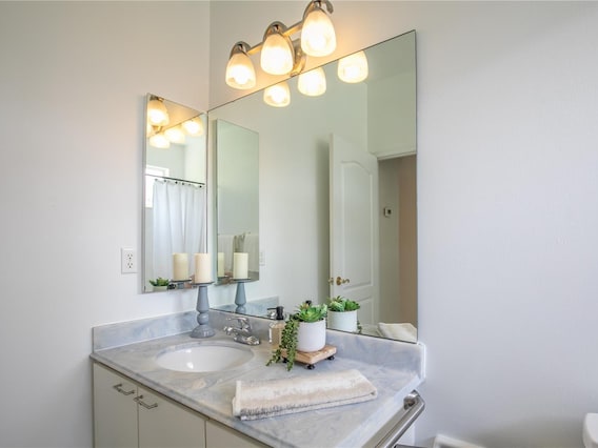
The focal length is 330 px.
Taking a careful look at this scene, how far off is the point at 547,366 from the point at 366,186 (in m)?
0.78

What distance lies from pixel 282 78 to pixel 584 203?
1.23m

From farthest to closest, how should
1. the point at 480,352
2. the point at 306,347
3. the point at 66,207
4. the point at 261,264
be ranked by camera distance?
the point at 261,264, the point at 66,207, the point at 306,347, the point at 480,352

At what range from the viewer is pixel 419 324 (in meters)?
1.07

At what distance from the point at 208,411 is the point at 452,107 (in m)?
1.11

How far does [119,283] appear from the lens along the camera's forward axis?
145 cm

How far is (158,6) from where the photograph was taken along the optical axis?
1618mm

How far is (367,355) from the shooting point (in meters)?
1.14

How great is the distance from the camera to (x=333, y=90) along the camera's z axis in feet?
4.39

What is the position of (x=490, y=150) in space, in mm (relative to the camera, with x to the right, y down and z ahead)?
(554, -212, 947)

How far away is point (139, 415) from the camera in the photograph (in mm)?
1111

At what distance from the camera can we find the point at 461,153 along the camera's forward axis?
1.00m

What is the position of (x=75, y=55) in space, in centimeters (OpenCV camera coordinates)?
(-89, -67, 136)

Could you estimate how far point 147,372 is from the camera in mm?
1115

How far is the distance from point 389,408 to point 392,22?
48.6 inches

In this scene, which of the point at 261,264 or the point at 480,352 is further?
the point at 261,264

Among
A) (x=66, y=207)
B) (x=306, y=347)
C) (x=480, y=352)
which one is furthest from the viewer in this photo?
(x=66, y=207)

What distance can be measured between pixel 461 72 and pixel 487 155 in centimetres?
27

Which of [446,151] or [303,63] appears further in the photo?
[303,63]

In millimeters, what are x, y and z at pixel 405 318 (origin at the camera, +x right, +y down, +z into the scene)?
(359, 315, 1103)

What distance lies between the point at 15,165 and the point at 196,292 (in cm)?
90

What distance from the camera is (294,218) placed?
5.01 ft
